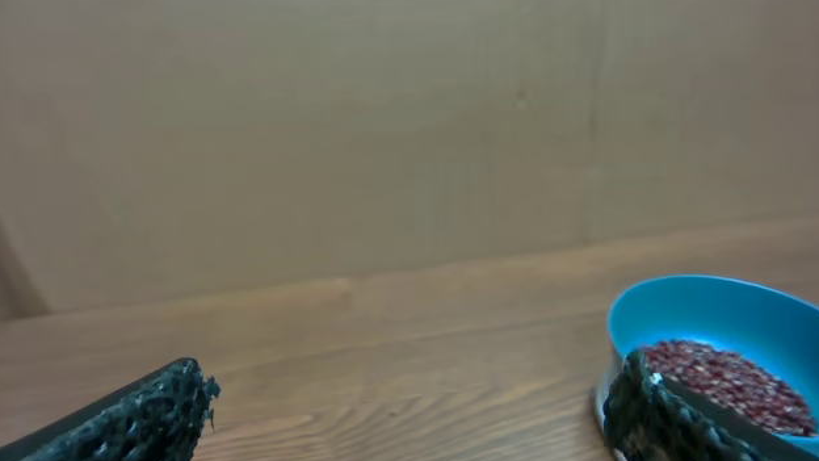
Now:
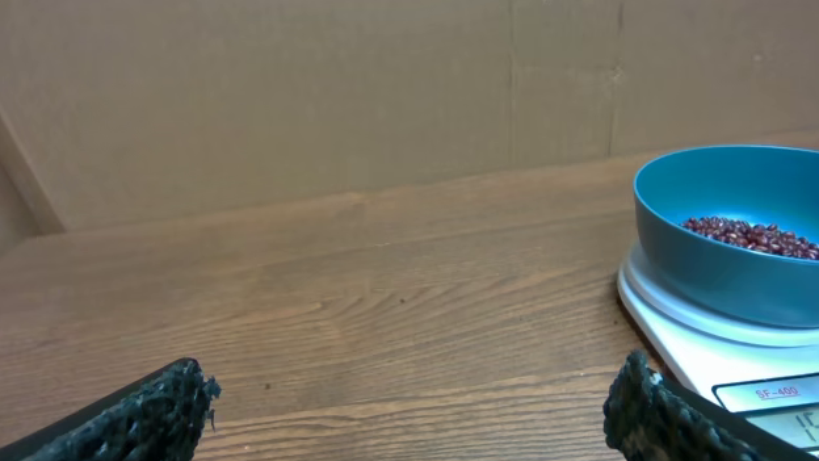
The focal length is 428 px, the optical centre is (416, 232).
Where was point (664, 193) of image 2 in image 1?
[638, 317]
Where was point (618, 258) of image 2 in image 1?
[596, 368]
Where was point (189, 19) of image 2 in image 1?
[187, 118]
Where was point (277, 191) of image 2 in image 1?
[266, 274]
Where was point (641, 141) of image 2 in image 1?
[616, 229]
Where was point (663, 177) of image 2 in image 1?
[636, 303]
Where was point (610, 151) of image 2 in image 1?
[588, 238]
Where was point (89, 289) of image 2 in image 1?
[73, 389]
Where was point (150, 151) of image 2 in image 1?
[140, 238]
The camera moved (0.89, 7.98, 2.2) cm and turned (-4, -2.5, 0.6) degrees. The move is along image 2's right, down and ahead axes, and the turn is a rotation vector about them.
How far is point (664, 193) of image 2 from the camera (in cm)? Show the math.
In image 1: (638, 317)
Lens distortion: small
Corrected for the turn = (638, 317) rotated by (4, 2.5, -0.6) degrees = (660, 286)
Shift in y = 286 − 193 = 93 px
Pixels from centre = 286 − 232 = 54 px
Depth = (focal length × move down − pixels from centre × move ahead) / shift = (428 × 7.98 − 54 × 2.2) / 93 = (3415.44 − 118.8) / 93 = 3296.64 / 93 = 35.4 cm
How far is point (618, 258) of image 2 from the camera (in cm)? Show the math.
In image 1: (596, 368)
Lens distortion: small
Corrected for the turn = (596, 368) rotated by (4, 2.5, -0.6) degrees = (616, 336)
Shift in y = 336 − 258 = 78 px
Pixels from centre = 336 − 232 = 104 px
Depth = (focal length × move down − pixels from centre × move ahead) / shift = (428 × 7.98 − 104 × 2.2) / 78 = (3415.44 − 228.8) / 78 = 3186.64 / 78 = 40.9 cm
